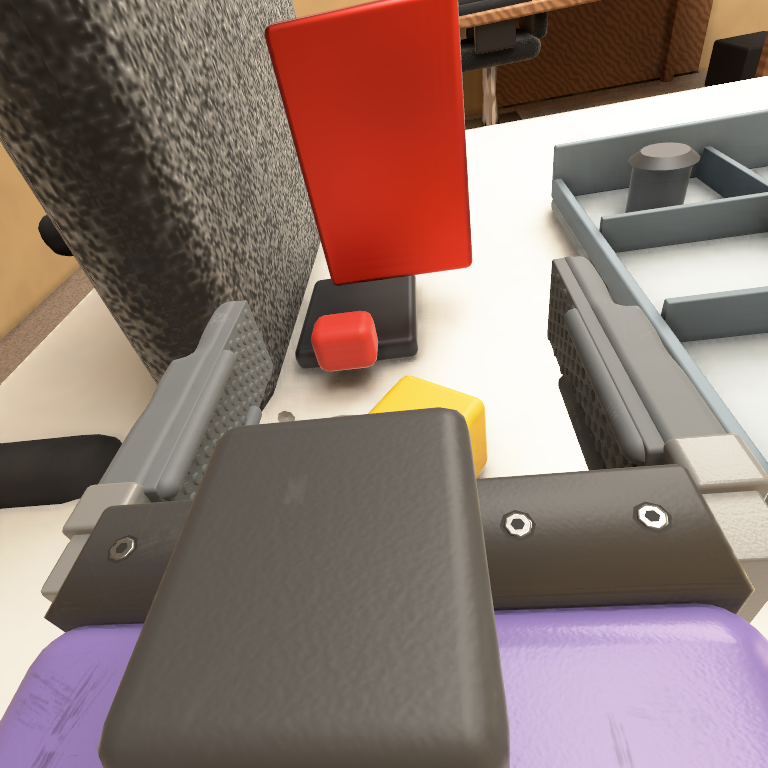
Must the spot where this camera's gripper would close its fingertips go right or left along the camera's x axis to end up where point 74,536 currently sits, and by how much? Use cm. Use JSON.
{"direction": "left", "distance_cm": 6.5}

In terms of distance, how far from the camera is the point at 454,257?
33.7cm

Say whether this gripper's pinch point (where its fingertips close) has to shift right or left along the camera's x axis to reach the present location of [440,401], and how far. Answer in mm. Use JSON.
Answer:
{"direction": "right", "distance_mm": 23}

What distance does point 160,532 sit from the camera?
7.7 centimetres

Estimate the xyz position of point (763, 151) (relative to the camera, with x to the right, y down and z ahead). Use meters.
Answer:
(0.349, -0.214, 0.439)

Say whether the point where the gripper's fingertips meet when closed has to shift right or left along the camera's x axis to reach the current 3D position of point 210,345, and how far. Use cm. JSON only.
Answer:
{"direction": "left", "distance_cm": 5.4}

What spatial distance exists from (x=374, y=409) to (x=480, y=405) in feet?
0.17

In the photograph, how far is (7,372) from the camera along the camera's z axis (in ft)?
6.34

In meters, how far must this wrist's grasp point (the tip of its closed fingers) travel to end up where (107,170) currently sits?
0.16

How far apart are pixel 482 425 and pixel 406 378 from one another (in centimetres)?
4.6

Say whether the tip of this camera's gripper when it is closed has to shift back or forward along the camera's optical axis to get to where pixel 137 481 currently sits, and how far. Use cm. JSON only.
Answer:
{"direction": "back", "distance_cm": 5.8}

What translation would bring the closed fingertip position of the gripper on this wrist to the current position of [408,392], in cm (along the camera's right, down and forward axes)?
(0.7, 2.6, 8.4)

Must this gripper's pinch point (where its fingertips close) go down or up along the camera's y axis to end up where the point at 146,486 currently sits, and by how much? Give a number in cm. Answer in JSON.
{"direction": "down", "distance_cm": 4.3}

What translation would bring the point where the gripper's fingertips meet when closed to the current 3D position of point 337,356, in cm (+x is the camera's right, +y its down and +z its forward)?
(-3.5, 0.5, 14.6)

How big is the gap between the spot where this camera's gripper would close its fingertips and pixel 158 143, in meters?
0.16

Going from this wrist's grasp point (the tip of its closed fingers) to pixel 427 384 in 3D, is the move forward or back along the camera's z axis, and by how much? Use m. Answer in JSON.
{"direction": "forward", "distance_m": 0.087}

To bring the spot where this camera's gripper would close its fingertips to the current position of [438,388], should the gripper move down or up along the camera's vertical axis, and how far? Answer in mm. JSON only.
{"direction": "down", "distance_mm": 24}

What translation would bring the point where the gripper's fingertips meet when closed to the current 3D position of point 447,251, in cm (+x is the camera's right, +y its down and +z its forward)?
(4.0, -7.1, 17.8)

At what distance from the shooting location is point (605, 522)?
0.07 meters
